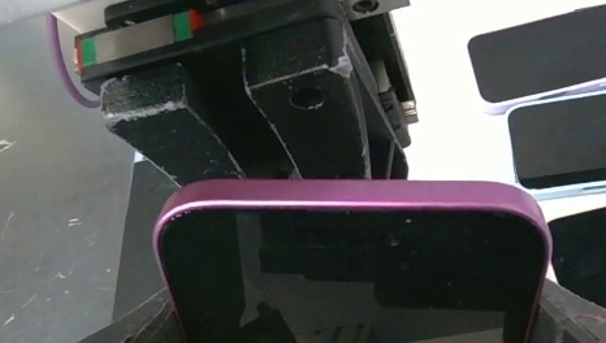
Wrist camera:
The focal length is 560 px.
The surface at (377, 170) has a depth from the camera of 18.5 cm.
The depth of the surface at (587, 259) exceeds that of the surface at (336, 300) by 21.9 cm.
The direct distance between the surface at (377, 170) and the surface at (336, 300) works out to 8.2 cm.
